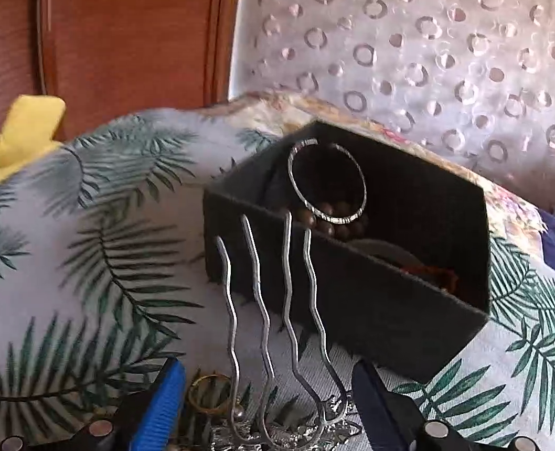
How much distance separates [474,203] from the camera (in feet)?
0.599

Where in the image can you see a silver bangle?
[326, 182]

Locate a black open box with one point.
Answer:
(375, 298)

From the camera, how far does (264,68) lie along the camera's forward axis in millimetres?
2075

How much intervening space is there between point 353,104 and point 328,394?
2.073m

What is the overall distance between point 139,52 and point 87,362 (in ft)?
3.416

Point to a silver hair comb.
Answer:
(280,444)

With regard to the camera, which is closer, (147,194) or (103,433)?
(103,433)

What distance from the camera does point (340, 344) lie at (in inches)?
5.64

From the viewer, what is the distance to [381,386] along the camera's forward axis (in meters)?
0.088

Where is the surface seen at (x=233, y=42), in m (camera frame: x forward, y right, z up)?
(2.048, -0.299, 1.339)

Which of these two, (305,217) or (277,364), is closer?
(277,364)

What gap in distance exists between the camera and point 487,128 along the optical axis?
159.3 cm

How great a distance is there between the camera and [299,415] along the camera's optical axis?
11.6 centimetres

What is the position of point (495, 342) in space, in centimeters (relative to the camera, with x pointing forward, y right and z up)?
(15.7, 13.6, -6.5)

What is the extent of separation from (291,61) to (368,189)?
2.061 meters

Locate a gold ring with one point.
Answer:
(210, 392)

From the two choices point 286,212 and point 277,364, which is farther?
point 286,212

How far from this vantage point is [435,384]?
133mm

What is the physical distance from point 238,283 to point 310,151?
0.353ft

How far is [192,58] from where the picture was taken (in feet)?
3.625
